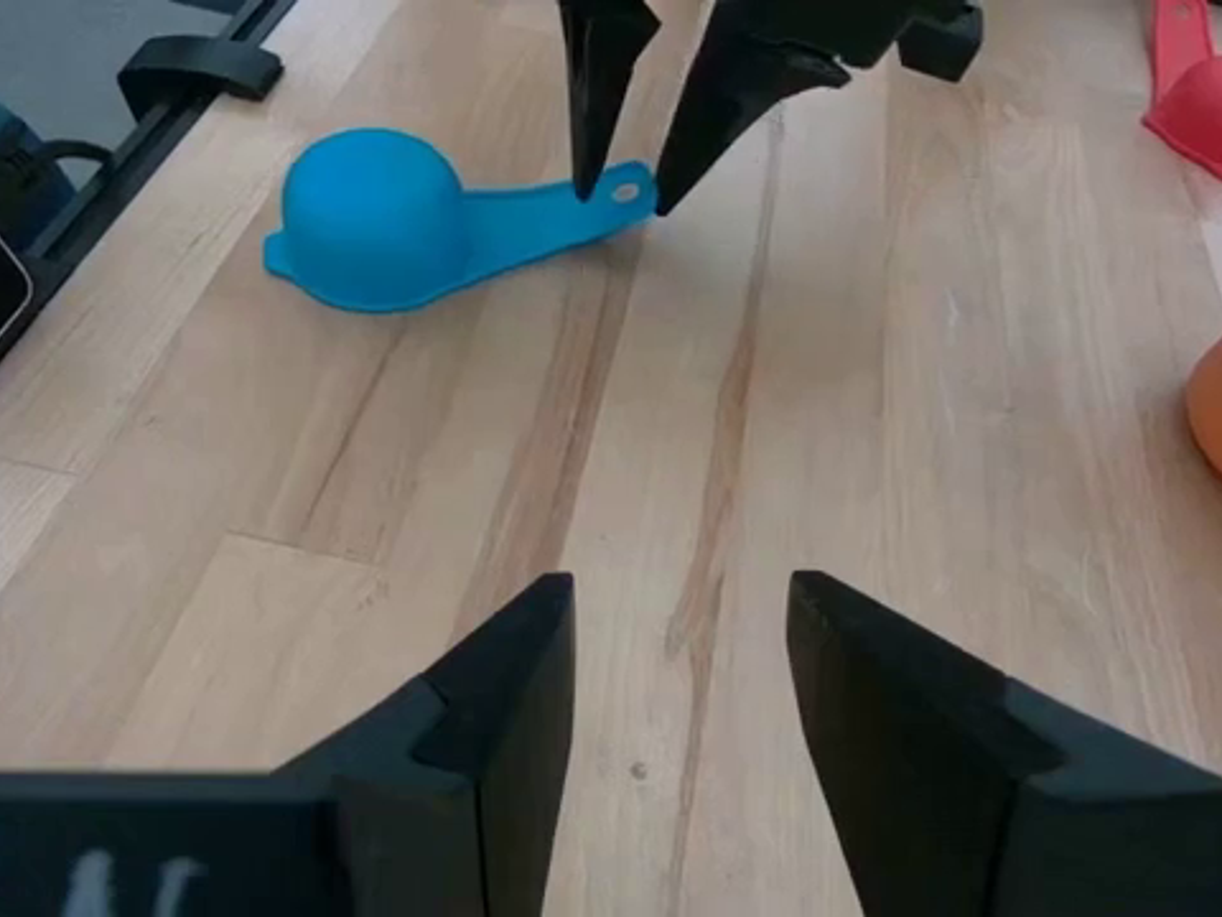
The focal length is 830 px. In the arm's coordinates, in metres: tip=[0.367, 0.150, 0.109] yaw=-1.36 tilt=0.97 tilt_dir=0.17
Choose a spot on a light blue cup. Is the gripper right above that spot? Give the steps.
Light blue cup: pixel (388, 238)
Spot straight below the gripper: (617, 804)
Offset right in the image ≈ -0.072 m
Offset up in the image ≈ 0.157 m
Image right, in the arm's axes = (cos(yaw), sin(yaw)) = (cos(-1.36), sin(-1.36)) = (0.209, -0.978)
Image up, in the arm's axes = (-sin(yaw), cos(yaw)) = (0.978, 0.209)
Move = offset right · image right + offset up · image up = -0.072 · (0.209, -0.978) + 0.157 · (0.978, 0.209) = (0.138, 0.103) m
New position = tip + move = (0.367, 0.150) + (0.138, 0.103) = (0.505, 0.253) m
Distance to move = √(0.138² + 0.103²) = 0.172 m
Lined up (within 0.02 m)? 0.172 ≥ 0.02, so no
